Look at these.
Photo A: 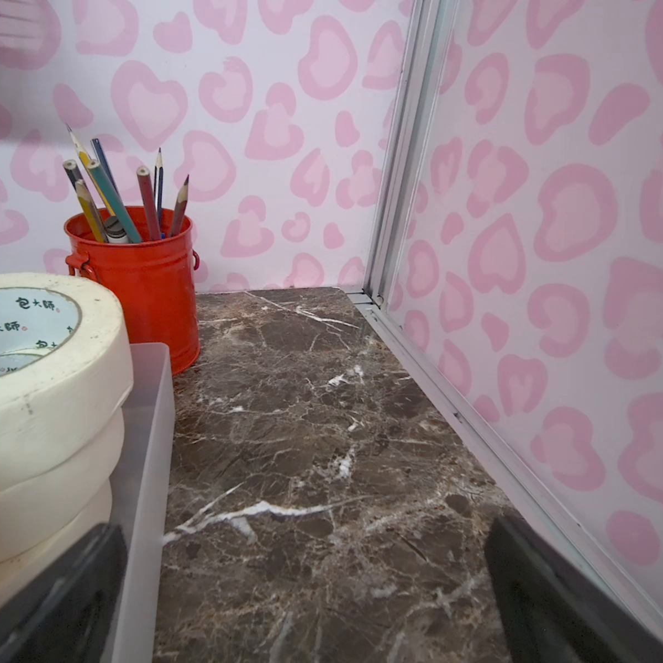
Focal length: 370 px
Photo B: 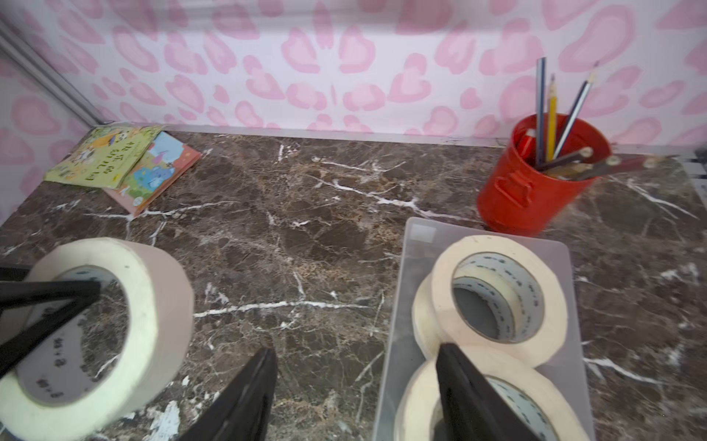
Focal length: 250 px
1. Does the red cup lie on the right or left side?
right
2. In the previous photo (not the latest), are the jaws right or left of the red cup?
right
